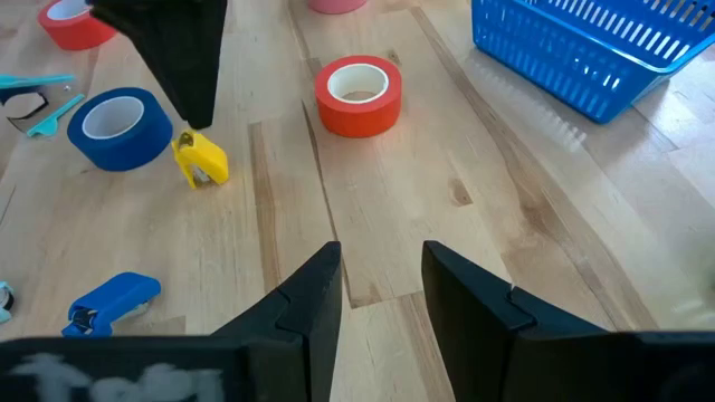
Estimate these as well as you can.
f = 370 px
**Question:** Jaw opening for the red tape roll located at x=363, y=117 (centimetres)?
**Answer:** 5.7 centimetres.

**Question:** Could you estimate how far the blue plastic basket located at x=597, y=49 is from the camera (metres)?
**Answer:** 0.215 metres.

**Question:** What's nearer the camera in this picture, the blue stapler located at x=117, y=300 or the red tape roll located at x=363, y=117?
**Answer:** The blue stapler.

